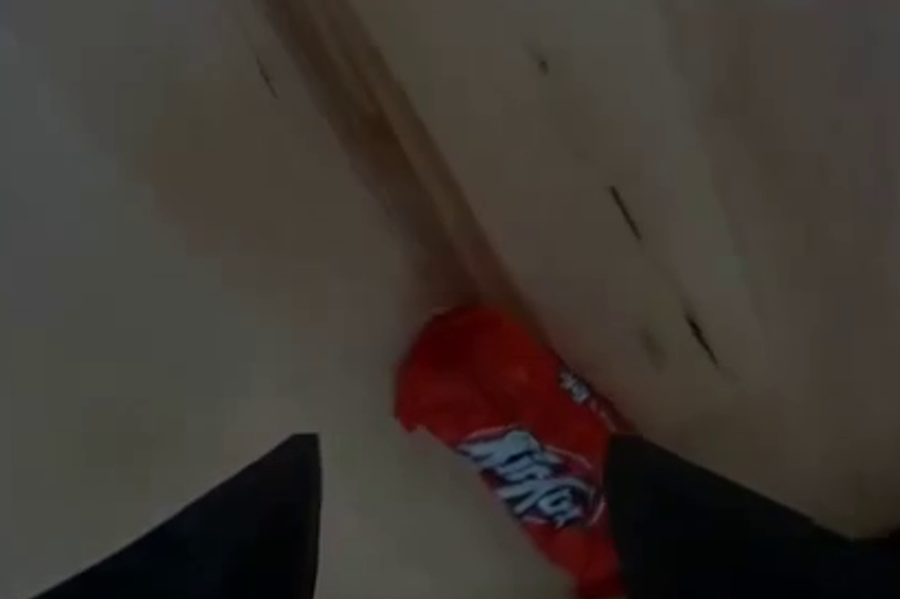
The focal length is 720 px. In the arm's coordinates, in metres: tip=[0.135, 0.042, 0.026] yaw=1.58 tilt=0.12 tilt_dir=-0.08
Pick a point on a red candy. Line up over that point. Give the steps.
Red candy: at (512, 450)
Where the gripper would land: (465, 381)
Gap right in the picture ~ 0.009 m
Gap up in the picture ~ -0.015 m
Picture right, in the arm's axes = (cos(yaw), sin(yaw)) = (cos(1.58), sin(1.58)) = (-0.009, 1.000)
Picture up, in the arm's axes = (-sin(yaw), cos(yaw)) = (-1.000, -0.009)
Move = gap right * picture right + gap up * picture up = 0.009 * (-0.009, 1.000) + (-0.015) * (-1.000, -0.009) = (0.015, 0.009) m
Goal = tip + move = (0.135, 0.042) + (0.015, 0.009) = (0.150, 0.051) m
Distance to move = sqrt(0.015**2 + 0.009**2) = 0.017 m
Lined up before moving (within 0.02 m)? 0.017 < 0.02, so yes
